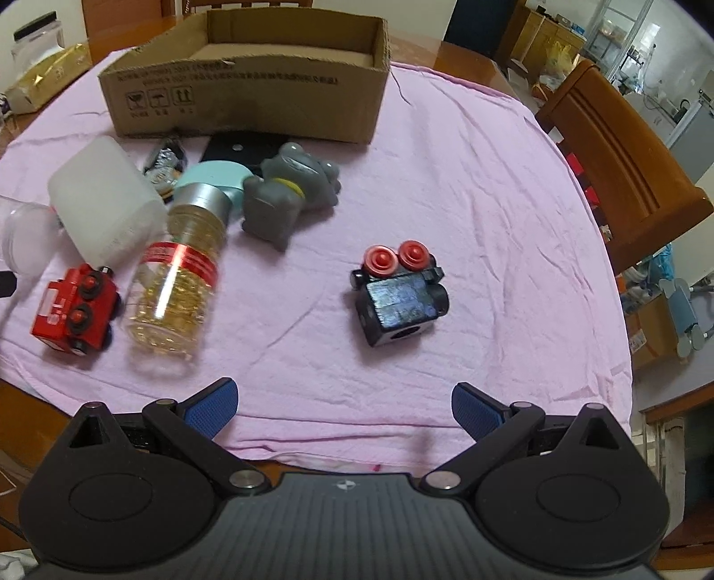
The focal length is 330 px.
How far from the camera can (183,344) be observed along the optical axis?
153 mm

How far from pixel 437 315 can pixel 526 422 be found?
102mm

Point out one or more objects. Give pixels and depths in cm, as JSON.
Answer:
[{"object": "cardboard box", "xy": [250, 94], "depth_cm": 21.4}, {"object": "red toy train", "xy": [76, 310], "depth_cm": 13.6}, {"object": "black toy train", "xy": [402, 297], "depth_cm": 17.3}]

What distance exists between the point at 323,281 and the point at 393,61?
0.405m

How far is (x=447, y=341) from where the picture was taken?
19.6 centimetres

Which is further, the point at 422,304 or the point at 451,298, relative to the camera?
the point at 451,298

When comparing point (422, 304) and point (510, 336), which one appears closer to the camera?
point (422, 304)

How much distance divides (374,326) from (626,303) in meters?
1.680

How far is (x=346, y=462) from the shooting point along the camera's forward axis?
0.512ft

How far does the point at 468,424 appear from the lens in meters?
0.117

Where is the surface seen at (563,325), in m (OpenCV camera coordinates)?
(0.167, 0.014, 0.216)

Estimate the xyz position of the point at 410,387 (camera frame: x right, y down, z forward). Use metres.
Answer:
(0.035, 0.045, 0.180)

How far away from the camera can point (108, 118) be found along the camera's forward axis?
25.1 centimetres

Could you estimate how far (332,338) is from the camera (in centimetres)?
18.6

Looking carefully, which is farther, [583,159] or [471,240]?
[583,159]

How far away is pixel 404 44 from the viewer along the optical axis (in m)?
0.448

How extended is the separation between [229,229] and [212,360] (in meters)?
0.090

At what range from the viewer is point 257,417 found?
6.28 inches
